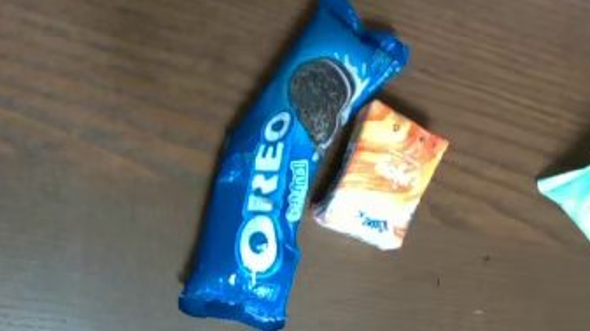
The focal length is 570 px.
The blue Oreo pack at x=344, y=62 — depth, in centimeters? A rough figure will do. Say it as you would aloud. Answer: thirty-one centimetres
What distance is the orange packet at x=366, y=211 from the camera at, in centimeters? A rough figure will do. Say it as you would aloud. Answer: thirty-two centimetres
